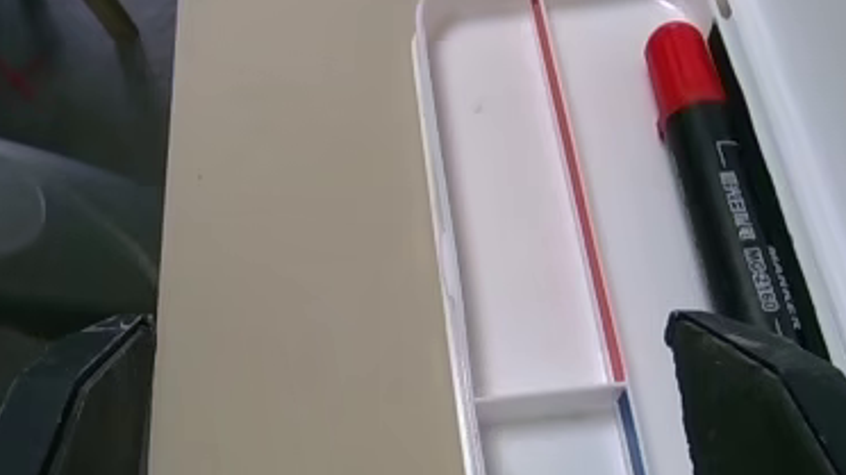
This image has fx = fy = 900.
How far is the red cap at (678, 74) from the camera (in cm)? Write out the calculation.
True span ≈ 1.6 cm
Endpoints: (653, 83), (711, 63)
Apparent span = √((711 − 653)² + (83 − 63)²) = 61 px
Depth = focal length × true span / apparent span = 900 × 1.6 / 61 = 23.6 cm
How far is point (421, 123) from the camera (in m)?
0.262
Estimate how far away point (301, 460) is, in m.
0.221
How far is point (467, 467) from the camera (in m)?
0.212
